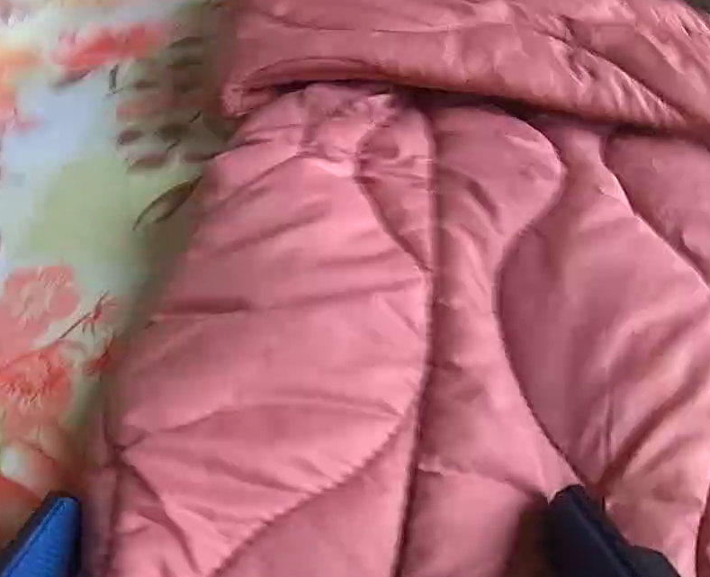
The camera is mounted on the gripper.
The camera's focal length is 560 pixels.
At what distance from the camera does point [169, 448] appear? The camera is 98 mm from point [169, 448].
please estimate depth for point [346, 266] Around 137 mm.
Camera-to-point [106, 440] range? 101 mm from the camera.
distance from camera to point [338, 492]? Its depth is about 99 mm.
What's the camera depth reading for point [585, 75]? Maybe 189 mm.
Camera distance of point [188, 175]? It's about 199 mm away.
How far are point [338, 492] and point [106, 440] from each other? About 48 mm apart.
